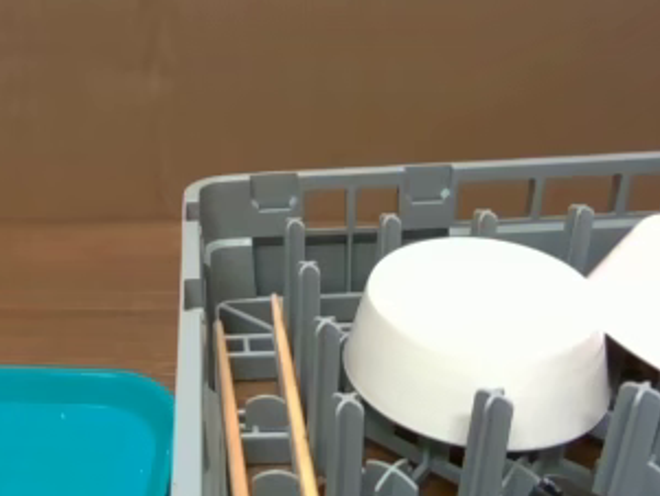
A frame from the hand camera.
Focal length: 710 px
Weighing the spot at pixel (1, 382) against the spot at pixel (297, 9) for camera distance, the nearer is the spot at pixel (1, 382).
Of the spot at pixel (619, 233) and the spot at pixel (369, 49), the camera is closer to the spot at pixel (619, 233).
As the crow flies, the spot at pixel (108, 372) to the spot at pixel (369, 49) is 13 inches.
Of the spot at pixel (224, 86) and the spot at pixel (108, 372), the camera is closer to the spot at pixel (108, 372).
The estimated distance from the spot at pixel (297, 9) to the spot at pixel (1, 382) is 14 inches.
